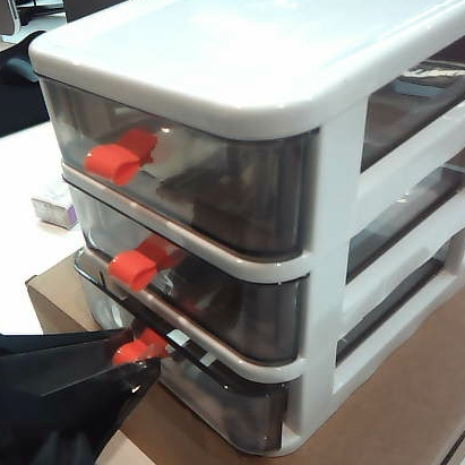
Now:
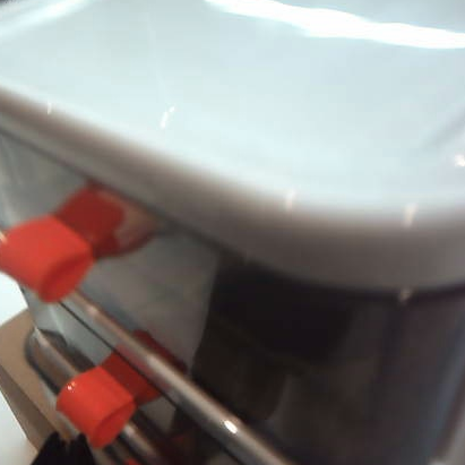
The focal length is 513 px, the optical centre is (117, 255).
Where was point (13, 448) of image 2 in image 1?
hidden
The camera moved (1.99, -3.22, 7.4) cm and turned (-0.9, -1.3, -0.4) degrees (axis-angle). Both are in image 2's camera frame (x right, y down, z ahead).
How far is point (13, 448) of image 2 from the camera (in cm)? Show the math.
Match in image 1: hidden, so can't triangulate
Depth by eye ≈ 31.4 cm
